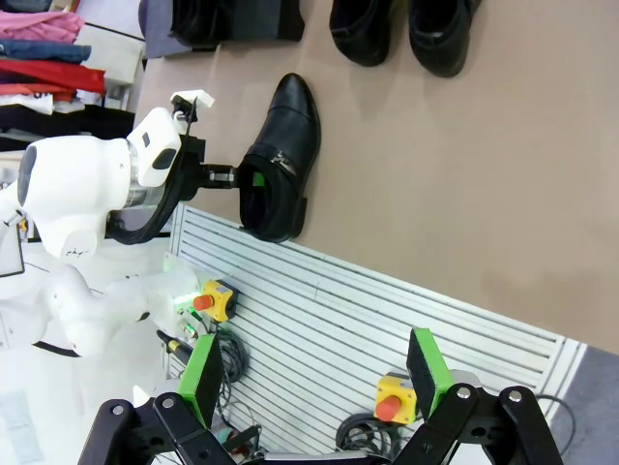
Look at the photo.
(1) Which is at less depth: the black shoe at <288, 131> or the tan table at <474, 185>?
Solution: Closer: the tan table
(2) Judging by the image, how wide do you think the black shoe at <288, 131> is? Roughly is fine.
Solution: Maybe 10 cm.
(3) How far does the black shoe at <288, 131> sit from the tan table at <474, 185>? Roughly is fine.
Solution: About 28 cm apart.
